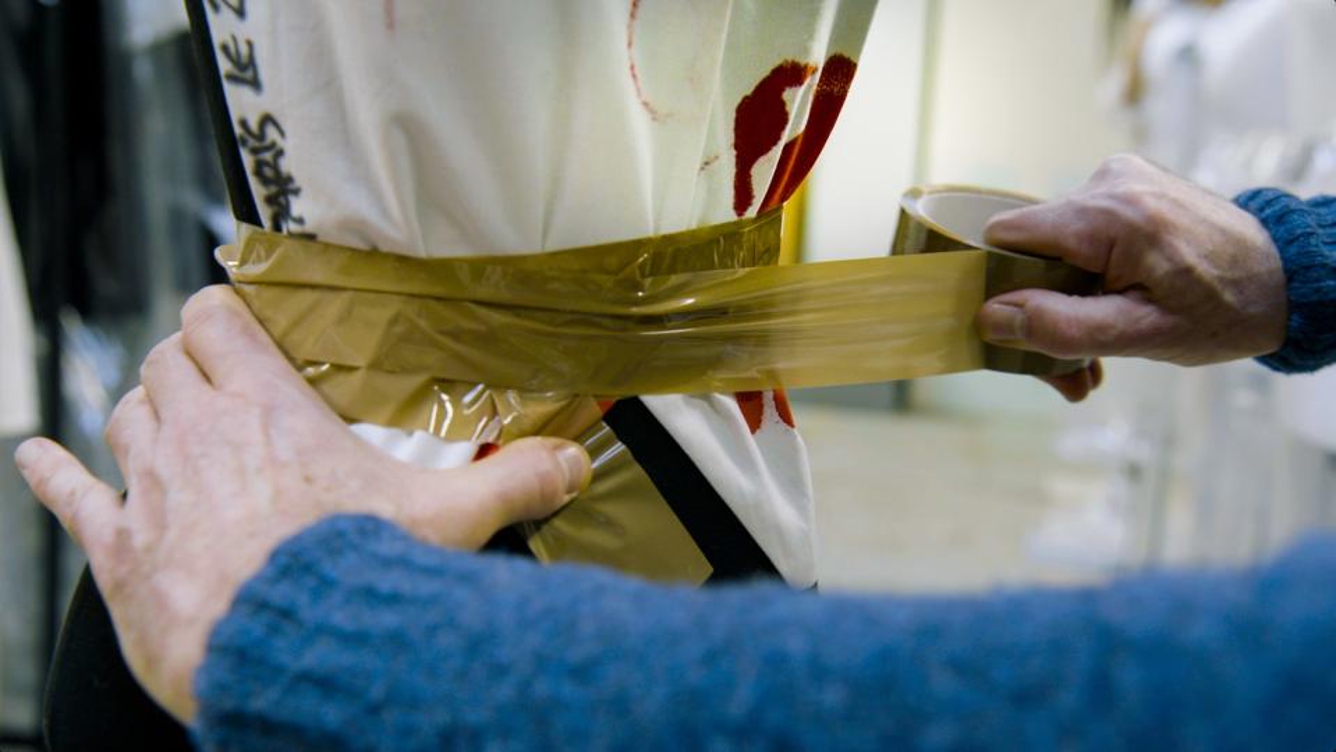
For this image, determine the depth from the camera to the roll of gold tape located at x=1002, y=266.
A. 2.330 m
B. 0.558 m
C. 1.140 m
B

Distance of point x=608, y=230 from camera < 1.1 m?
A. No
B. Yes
B

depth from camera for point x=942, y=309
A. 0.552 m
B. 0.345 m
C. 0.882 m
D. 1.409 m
A

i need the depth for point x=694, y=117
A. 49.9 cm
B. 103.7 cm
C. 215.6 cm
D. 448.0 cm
A

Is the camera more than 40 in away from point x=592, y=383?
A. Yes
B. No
B

